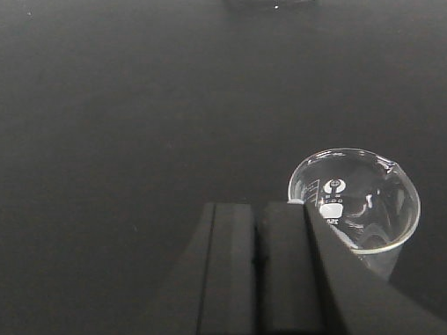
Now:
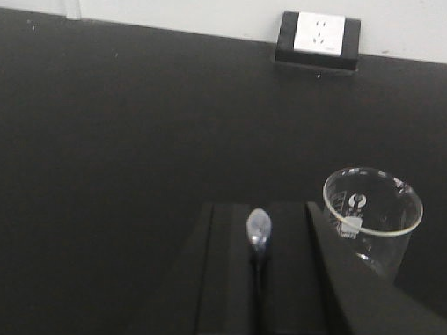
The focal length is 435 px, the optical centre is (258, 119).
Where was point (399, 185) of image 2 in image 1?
[385, 164]
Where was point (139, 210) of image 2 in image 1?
[70, 226]
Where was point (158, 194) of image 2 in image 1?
[93, 199]
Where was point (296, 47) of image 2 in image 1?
out of view
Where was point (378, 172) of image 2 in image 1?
[357, 152]
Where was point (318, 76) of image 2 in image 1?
[275, 7]
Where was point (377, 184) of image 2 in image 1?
[358, 166]
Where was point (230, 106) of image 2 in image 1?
[175, 63]
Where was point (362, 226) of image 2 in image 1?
[344, 211]
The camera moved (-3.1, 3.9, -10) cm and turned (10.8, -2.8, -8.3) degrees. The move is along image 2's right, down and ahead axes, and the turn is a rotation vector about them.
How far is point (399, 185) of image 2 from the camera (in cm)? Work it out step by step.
In image 1: (385, 164)
Lens distortion: small
With the camera's turn undone = (385, 164) rotated by (-10.8, 2.8, 8.3) degrees = (400, 272)
Shift in y = 272 − 185 = 87 px
Pixels from centre = 272 − 119 = 153 px
Depth = (focal length × move down − pixels from centre × move ahead) ÷ shift = (435 × 3.9 − 153 × (-10)) ÷ 87 = (1696.5 − (-1530)) ÷ 87 = 3226.5 ÷ 87 = 37.1 cm
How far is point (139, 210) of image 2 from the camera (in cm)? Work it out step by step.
In image 1: (70, 226)
Lens distortion: small
With the camera's turn undone = (70, 226) rotated by (-10.8, 2.8, 8.3) degrees = (64, 286)
Shift in y = 286 − 210 = 76 px
Pixels from centre = 286 − 119 = 167 px
Depth = (focal length × move down − pixels from centre × move ahead) ÷ shift = (435 × 3.9 − 167 × (-10)) ÷ 76 = (1696.5 − (-1670)) ÷ 76 = 3366.5 ÷ 76 = 44.3 cm
